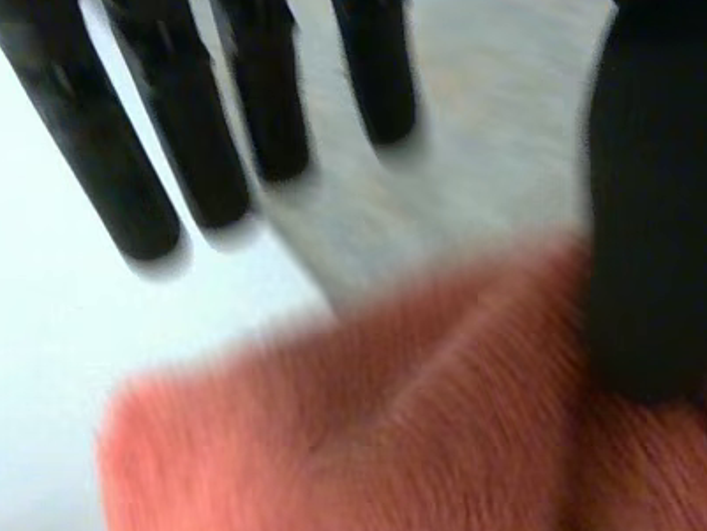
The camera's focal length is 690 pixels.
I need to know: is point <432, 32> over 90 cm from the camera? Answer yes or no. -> no
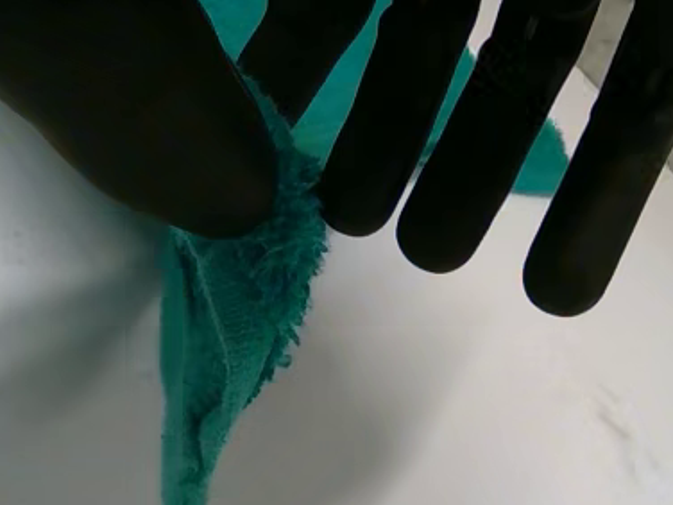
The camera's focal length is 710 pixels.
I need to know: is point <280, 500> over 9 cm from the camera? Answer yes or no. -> yes
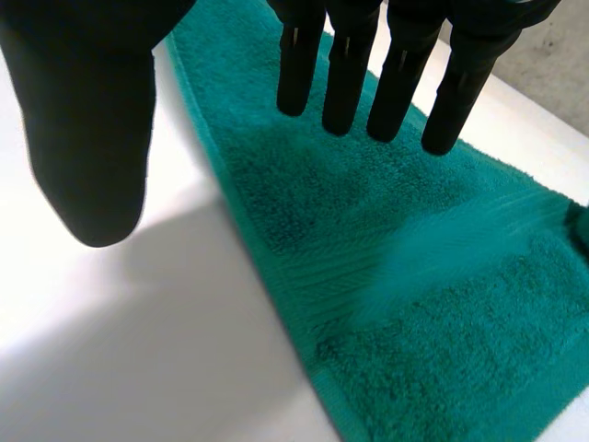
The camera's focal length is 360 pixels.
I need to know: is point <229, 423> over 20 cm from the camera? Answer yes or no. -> no
